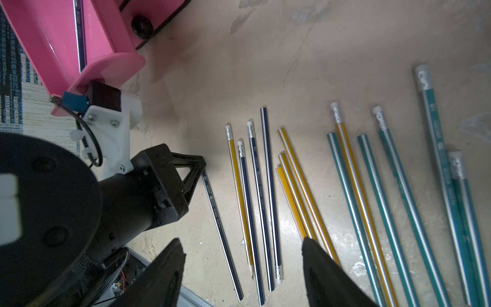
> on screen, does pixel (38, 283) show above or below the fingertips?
below
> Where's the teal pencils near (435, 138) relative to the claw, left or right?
right
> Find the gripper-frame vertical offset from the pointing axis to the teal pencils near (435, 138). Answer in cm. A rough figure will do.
up by 4
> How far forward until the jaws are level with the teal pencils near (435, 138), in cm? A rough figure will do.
6
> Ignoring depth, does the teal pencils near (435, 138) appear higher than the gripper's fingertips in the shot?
yes
